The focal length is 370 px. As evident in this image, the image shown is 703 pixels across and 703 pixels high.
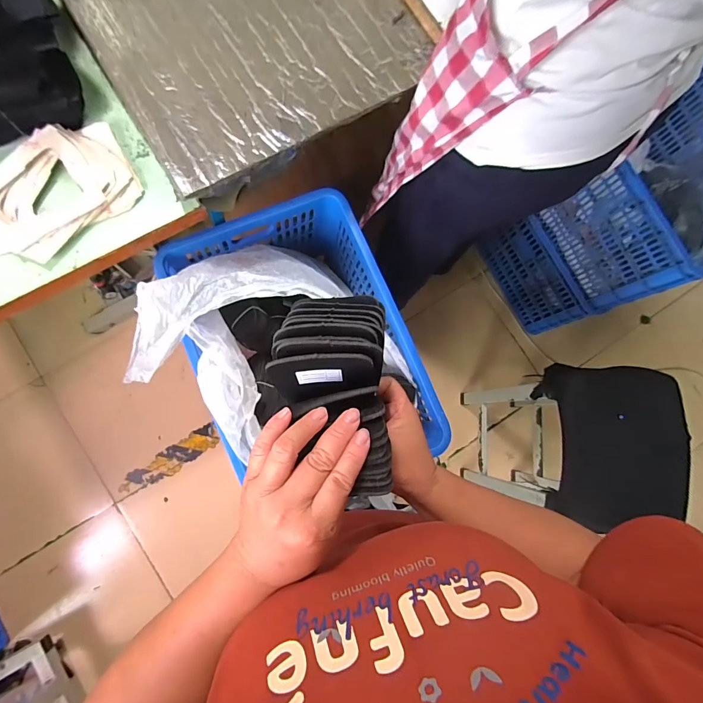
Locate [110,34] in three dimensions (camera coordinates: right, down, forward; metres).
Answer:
(-0.363, -0.470, 0.553)

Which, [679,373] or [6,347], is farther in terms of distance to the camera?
[679,373]

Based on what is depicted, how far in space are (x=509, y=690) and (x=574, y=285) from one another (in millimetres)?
1210

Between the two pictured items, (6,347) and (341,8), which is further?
(6,347)

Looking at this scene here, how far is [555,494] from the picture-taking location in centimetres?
85.1

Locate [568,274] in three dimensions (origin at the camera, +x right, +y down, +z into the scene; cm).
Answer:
(64.7, -22.3, 118.5)

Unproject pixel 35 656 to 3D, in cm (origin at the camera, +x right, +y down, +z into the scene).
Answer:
(-89.2, 86.3, 90.2)

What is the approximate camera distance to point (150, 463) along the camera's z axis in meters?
1.16

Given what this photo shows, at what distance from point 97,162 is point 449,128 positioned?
1.760 feet

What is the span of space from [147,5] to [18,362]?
1.16 metres

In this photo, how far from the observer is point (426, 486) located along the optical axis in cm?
35.7

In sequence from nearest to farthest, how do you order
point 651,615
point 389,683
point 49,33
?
point 389,683 < point 651,615 < point 49,33

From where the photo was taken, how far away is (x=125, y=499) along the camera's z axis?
1140mm

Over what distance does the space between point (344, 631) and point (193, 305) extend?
20.79 inches

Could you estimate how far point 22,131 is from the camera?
20.85 inches

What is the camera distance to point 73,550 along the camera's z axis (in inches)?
43.48

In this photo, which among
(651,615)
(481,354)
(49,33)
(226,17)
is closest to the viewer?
(651,615)

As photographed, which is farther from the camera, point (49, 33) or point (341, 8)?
point (341, 8)

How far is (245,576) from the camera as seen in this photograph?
0.26m

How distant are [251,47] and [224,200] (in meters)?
0.23

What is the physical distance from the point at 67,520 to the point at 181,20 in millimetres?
1437

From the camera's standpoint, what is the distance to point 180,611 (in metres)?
0.27

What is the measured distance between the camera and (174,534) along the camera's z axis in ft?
3.75
